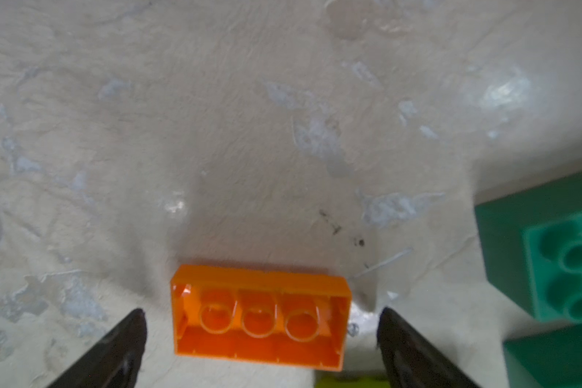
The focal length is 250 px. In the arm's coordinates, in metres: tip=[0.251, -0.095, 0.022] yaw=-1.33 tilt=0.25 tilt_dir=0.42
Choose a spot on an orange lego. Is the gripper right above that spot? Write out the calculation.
Orange lego: at (244, 315)
Going straight down, the gripper lands at: (259, 320)
Gap right in the picture ≈ -0.005 m
Gap up in the picture ≈ 0.003 m
Picture right, in the arm's axes = (cos(yaw), sin(yaw)) = (cos(-1.33), sin(-1.33)) = (0.238, -0.971)
Picture up, in the arm's axes = (-sin(yaw), cos(yaw)) = (0.971, 0.238)
Move = gap right × picture right + gap up × picture up = -0.005 × (0.238, -0.971) + 0.003 × (0.971, 0.238) = (0.002, 0.006) m
Goal = tip + move = (0.251, -0.095) + (0.002, 0.006) = (0.253, -0.089) m
Distance to move = √(0.002² + 0.006²) = 0.006 m
Lined up (within 0.02 m)? 0.006 < 0.02, so yes
